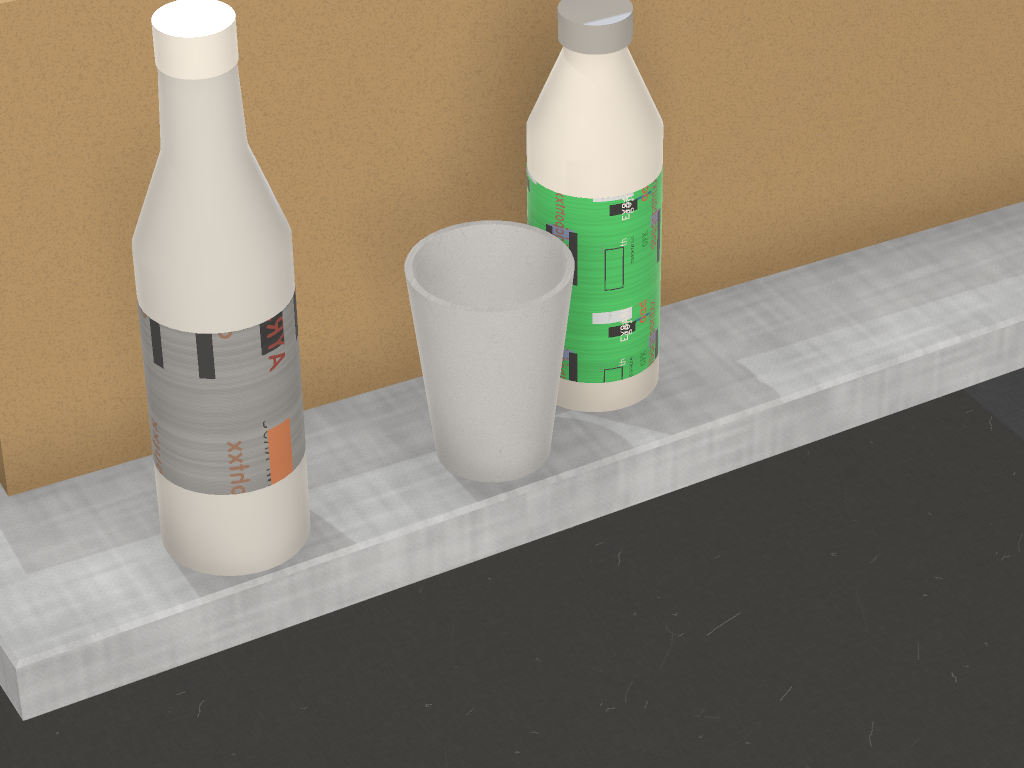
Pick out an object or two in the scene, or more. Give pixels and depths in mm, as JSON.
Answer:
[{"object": "bottle", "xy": [601, 204], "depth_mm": 1190}]

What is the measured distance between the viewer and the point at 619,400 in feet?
4.095

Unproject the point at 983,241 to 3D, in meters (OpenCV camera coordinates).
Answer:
(0.217, -0.066, 1.356)

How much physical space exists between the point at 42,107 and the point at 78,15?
0.039m

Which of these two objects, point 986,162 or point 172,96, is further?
point 986,162

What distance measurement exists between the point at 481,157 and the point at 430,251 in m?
0.055

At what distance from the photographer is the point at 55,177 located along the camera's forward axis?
1137mm

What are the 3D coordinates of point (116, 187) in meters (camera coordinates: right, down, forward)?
(-0.155, -0.077, 1.152)

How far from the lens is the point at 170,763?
224.0 cm

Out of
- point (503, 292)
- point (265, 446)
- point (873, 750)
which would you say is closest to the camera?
point (265, 446)

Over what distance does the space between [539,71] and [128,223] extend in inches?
7.22

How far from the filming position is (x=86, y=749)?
2.254 metres

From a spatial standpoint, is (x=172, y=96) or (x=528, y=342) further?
(x=528, y=342)

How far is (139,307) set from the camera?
111.2cm

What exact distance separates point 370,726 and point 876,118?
1.066 m

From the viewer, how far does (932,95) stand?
132.4cm

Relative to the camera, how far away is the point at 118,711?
2290mm

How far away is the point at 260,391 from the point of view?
111.6cm
